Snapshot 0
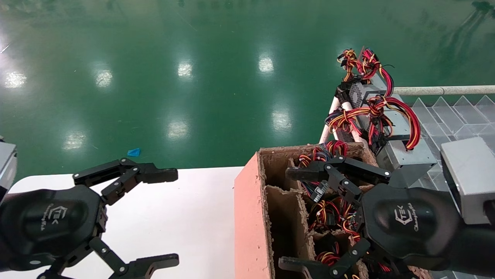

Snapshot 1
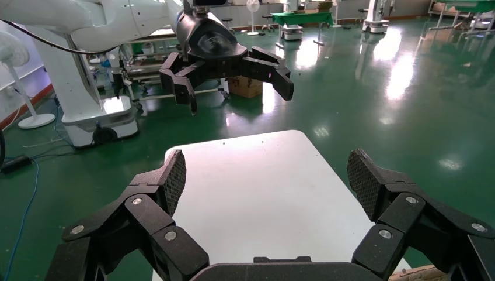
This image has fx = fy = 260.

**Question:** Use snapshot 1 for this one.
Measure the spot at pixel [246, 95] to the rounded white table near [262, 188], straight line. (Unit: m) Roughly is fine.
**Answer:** Around 2.6 m

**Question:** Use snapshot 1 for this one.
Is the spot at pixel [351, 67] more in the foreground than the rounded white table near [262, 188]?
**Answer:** No

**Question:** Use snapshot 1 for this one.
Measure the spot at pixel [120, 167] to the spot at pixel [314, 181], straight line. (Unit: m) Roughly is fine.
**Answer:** Around 1.8 m

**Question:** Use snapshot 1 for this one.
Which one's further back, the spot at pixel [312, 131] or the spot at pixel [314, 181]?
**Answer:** The spot at pixel [312, 131]

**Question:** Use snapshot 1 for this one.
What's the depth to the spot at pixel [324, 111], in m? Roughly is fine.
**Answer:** Around 2.8 m

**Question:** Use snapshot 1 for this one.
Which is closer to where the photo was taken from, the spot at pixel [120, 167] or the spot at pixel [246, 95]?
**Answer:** The spot at pixel [120, 167]

